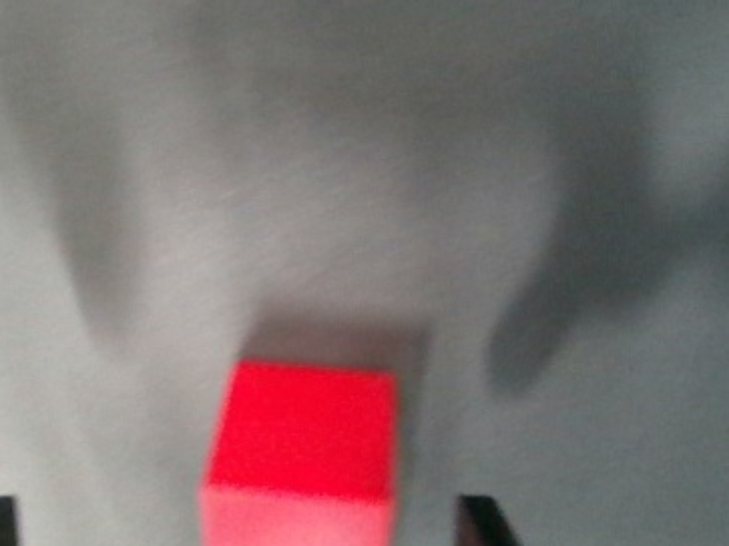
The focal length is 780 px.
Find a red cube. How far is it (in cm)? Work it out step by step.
Pixel: (300, 476)
Edges: (204, 478), (392, 494)
Apparent span = √((392 - 204)² + (494 - 478)²) = 189 px
Physical span ≈ 3.4 cm
Depth = focal length × physical span / apparent span = 780 × 3.4 / 189 = 14.0 cm
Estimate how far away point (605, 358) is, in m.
0.156
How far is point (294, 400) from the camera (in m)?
0.157
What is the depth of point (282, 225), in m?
0.148
